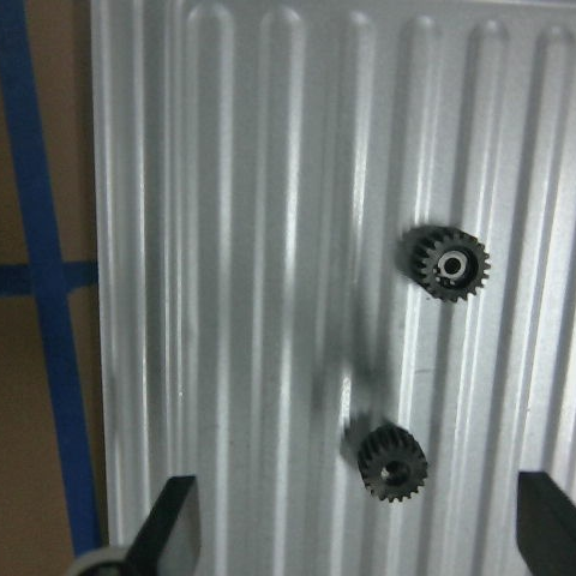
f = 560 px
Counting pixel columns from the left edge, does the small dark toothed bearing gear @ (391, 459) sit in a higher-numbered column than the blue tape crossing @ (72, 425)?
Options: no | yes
yes

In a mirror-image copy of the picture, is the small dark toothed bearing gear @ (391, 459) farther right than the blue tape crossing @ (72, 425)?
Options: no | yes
no

